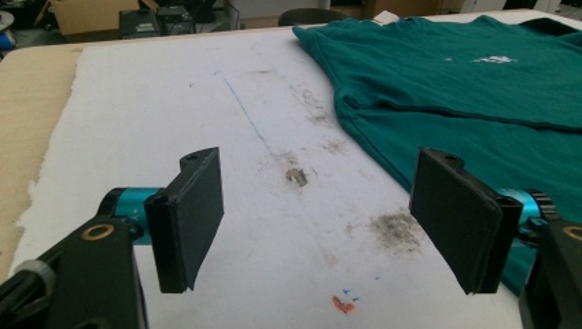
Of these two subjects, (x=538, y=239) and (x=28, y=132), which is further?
(x=28, y=132)

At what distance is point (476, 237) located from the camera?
74 mm

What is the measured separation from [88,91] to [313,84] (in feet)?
0.657

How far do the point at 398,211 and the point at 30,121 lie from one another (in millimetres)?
281

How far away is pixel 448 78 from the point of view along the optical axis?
0.284 meters

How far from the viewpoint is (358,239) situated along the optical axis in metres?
0.151

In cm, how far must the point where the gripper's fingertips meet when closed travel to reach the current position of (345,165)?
8.6

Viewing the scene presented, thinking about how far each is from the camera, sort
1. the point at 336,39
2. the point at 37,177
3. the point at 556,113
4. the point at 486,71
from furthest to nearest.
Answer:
the point at 336,39 → the point at 486,71 → the point at 556,113 → the point at 37,177

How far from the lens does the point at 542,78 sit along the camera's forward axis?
1.014ft

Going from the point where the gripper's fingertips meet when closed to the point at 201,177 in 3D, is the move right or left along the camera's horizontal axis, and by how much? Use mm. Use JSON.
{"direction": "left", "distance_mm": 35}

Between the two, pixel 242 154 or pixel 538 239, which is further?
pixel 242 154

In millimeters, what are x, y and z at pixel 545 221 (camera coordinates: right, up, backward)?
(63, -14, -73)

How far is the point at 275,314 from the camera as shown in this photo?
0.121m

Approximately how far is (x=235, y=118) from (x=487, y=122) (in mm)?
197

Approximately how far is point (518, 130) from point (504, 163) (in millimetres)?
52

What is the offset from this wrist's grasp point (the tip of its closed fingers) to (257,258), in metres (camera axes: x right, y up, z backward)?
(-0.025, -0.037, -0.027)

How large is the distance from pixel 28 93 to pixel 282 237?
0.280 metres

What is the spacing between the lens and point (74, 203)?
0.162 metres

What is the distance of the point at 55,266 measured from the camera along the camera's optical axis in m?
0.061

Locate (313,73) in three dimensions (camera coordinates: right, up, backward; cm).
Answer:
(2.3, 9.3, -30.4)

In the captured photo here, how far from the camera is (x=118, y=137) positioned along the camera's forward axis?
0.684ft

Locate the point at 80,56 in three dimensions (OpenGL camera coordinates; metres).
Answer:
(-0.226, 0.116, -0.317)

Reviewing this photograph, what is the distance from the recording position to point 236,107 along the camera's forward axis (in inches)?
9.67

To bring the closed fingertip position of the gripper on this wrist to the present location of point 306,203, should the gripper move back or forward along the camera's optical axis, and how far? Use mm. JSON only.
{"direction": "forward", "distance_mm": 55}

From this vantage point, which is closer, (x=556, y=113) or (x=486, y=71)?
(x=556, y=113)

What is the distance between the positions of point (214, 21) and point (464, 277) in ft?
7.905

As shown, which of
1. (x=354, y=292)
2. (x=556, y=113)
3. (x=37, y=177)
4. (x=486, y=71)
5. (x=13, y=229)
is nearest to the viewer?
(x=354, y=292)
